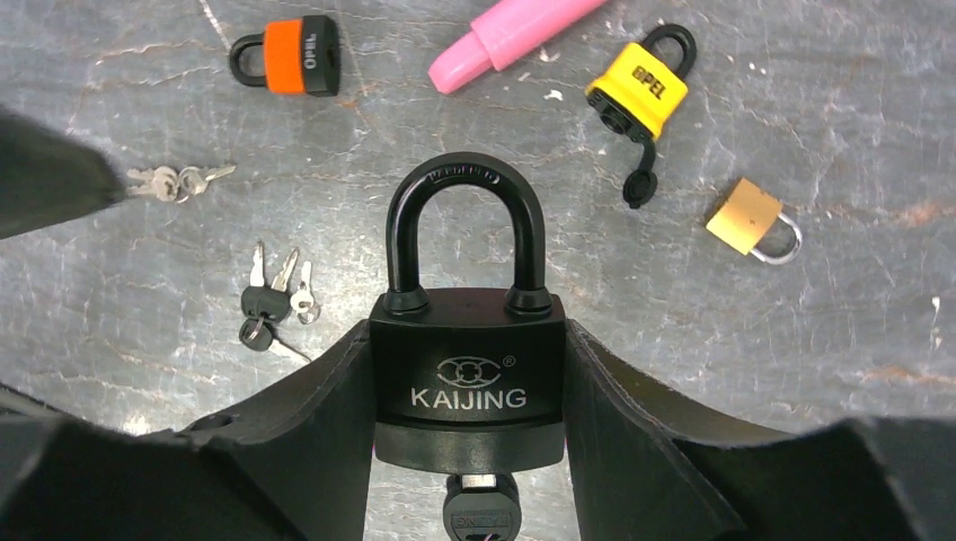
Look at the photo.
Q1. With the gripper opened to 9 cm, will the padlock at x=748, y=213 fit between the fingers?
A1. Yep

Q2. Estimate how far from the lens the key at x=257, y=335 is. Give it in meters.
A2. 0.342 m

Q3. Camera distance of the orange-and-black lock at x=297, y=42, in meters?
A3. 0.294 m

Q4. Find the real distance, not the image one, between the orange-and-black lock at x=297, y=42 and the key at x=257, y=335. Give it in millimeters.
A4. 196 mm

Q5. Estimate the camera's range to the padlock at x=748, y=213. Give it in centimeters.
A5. 29.0 cm

